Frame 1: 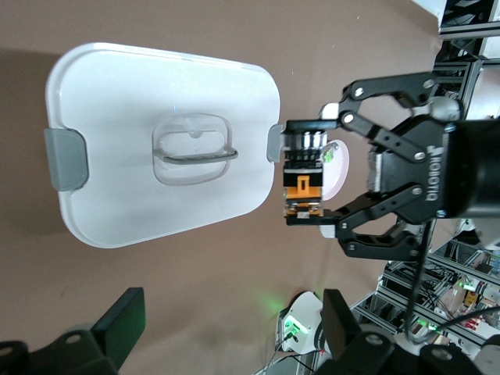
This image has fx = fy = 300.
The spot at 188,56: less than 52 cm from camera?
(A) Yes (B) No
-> A
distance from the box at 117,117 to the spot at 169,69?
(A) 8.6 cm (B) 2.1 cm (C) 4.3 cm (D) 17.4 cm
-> A
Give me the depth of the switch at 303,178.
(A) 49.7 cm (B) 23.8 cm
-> B
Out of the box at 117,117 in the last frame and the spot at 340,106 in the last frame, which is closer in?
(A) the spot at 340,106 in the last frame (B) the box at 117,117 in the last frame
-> A
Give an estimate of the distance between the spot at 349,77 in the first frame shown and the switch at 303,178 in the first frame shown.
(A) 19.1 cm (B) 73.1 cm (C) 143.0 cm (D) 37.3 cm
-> B
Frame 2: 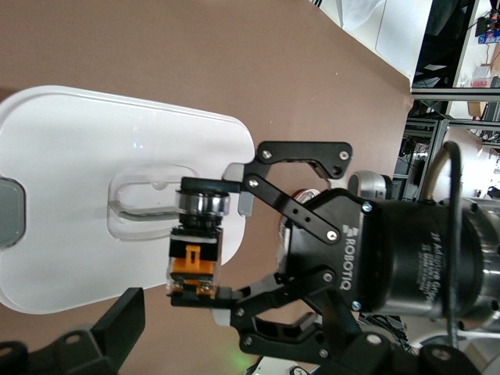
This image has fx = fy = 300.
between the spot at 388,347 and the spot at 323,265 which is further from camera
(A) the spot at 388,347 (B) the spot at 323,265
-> B
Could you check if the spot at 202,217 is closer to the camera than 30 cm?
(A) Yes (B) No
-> A
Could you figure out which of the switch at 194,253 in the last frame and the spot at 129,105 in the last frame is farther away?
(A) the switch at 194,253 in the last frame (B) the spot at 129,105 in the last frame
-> B
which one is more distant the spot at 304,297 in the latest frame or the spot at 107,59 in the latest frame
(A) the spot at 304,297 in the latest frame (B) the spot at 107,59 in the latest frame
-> B
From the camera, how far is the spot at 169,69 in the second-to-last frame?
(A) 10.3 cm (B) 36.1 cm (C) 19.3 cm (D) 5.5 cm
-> B
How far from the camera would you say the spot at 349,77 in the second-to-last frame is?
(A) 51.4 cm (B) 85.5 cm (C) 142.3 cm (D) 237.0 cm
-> B
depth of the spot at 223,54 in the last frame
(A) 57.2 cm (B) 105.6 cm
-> A
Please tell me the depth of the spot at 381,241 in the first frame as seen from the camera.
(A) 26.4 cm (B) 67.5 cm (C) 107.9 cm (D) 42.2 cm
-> A
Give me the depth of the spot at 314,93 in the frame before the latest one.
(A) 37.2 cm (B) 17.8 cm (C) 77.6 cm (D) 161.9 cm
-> C
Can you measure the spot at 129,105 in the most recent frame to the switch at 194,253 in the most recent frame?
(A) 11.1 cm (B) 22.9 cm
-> B
